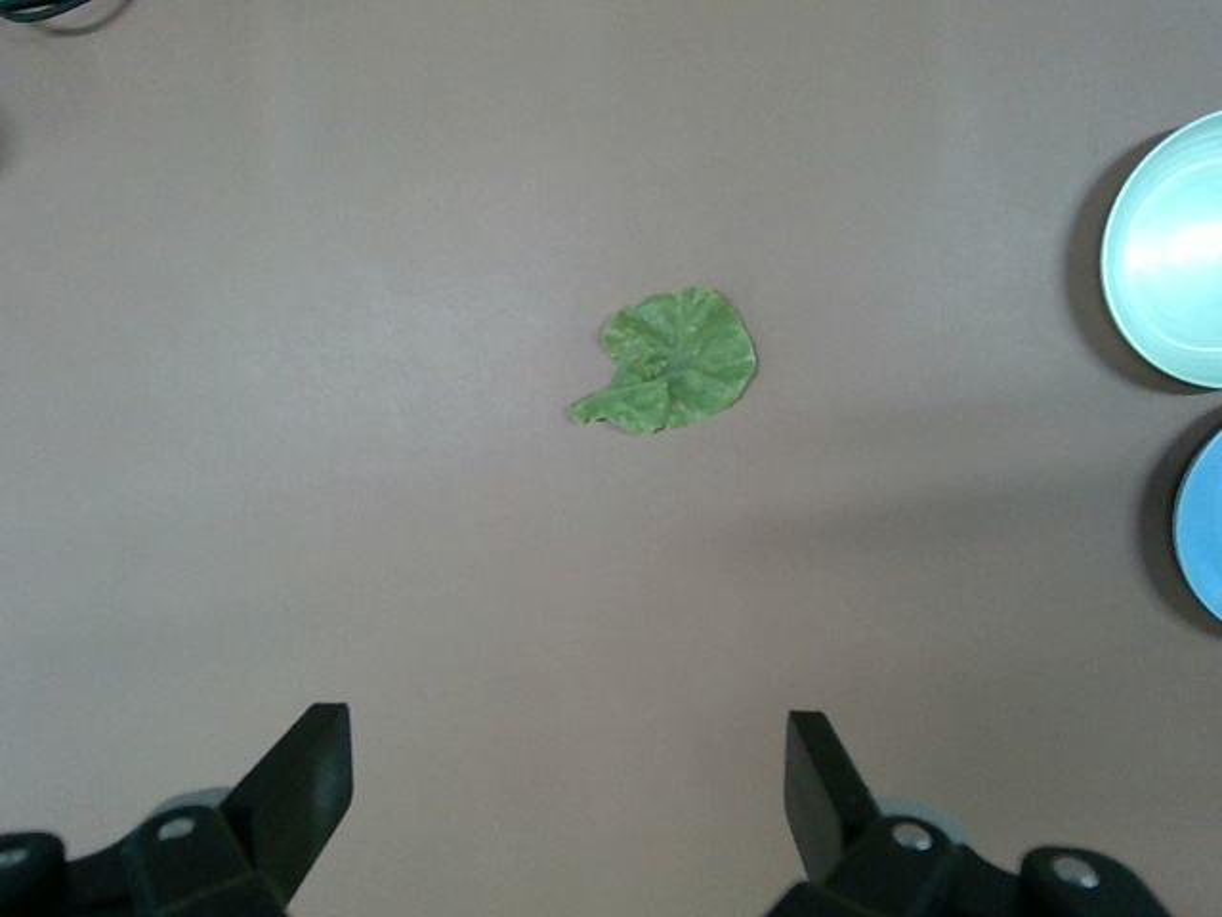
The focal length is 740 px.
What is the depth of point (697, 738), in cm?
61.2
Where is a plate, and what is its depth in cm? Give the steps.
Pixel: (1159, 258)
Edge pixels: (1160, 142), (1160, 369)
Apparent size = 369 − 142 = 227 px
Real size ≈ 16.1 cm
Depth = focal length × real size ÷ apparent size = 740 × 16.1 ÷ 227 = 52.5 cm
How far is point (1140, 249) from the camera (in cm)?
54.6
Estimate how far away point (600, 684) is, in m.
0.61
